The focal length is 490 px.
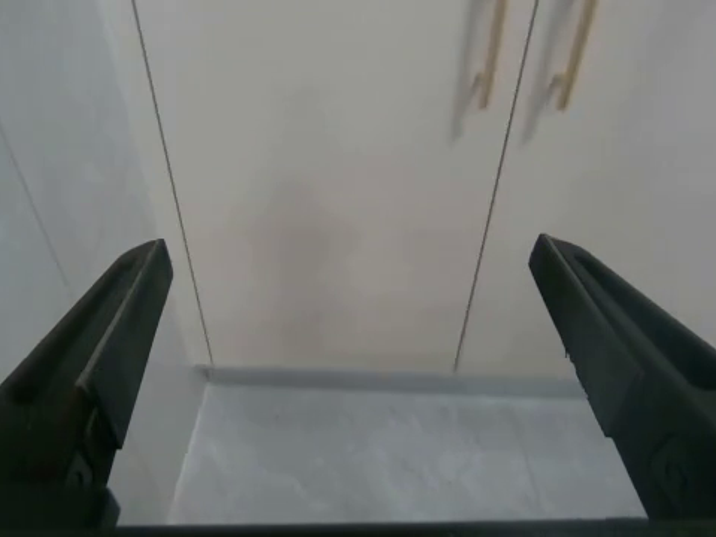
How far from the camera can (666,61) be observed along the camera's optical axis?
0.533 metres

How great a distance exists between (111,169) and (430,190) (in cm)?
37.2

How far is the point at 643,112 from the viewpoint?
56.5cm

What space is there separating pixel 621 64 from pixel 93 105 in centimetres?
55.0

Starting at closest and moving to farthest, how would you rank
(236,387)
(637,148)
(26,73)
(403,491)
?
(26,73) → (637,148) → (403,491) → (236,387)

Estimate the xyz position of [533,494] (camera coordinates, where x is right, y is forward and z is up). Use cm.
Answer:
(27.3, 77.3, -35.5)

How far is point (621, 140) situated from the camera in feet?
1.915

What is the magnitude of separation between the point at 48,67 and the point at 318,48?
257mm

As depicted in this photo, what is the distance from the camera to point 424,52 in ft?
1.680

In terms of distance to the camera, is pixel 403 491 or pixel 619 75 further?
pixel 403 491

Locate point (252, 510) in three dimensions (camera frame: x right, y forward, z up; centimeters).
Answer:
(-15.9, 71.4, -36.7)

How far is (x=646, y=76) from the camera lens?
0.541 metres

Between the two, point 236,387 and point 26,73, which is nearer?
point 26,73

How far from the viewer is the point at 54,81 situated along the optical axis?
0.413 meters

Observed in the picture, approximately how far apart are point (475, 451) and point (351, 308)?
0.334 meters

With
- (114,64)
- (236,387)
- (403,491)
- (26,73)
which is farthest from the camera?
(236,387)

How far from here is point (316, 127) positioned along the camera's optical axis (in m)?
0.553

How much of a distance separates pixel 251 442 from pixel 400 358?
28.9 centimetres

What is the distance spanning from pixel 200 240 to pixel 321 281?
175 millimetres

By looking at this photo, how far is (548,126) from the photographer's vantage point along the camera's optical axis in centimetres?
56.8

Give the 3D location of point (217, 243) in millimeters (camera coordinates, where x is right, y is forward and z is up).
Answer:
(-189, 639, 33)

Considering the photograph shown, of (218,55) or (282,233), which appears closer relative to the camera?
(218,55)

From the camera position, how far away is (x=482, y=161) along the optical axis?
0.590m
